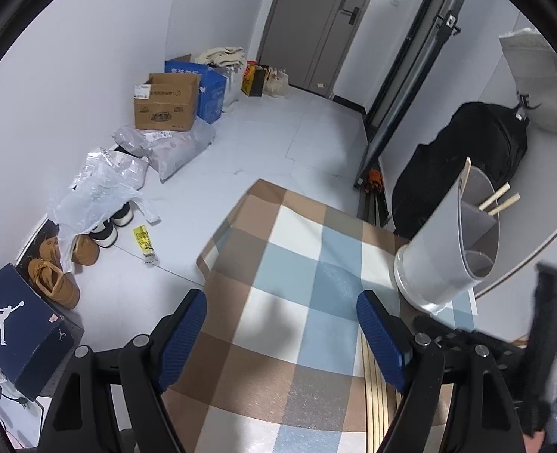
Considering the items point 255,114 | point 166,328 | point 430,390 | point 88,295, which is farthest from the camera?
point 255,114

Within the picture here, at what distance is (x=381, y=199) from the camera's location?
41.14 inches

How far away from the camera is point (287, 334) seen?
0.203m

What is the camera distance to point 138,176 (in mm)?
761

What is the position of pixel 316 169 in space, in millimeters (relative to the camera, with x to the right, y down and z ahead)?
(195, -295, 1146)

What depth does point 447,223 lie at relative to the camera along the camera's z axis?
0.652 ft

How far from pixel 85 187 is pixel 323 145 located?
125.5 centimetres

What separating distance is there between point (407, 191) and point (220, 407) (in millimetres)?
650

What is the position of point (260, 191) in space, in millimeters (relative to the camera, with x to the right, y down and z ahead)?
(-24, -48, 316)

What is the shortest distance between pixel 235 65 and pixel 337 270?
4.141 ft

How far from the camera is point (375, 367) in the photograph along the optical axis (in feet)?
0.647

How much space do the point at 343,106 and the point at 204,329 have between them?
7.971ft

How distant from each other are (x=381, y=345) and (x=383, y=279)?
0.737 ft

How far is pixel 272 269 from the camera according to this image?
246 millimetres

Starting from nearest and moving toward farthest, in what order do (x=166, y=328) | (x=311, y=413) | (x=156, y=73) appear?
(x=166, y=328) < (x=311, y=413) < (x=156, y=73)

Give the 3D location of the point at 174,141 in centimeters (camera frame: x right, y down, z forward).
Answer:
(-41.7, -34.2, 81.4)

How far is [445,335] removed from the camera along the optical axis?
0.149m

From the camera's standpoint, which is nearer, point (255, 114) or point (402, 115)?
point (402, 115)

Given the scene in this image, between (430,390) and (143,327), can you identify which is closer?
(430,390)

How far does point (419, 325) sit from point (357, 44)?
7.830 ft

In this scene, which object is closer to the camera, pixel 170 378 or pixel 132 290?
pixel 170 378

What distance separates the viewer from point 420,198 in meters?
0.495

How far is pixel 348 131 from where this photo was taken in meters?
1.624
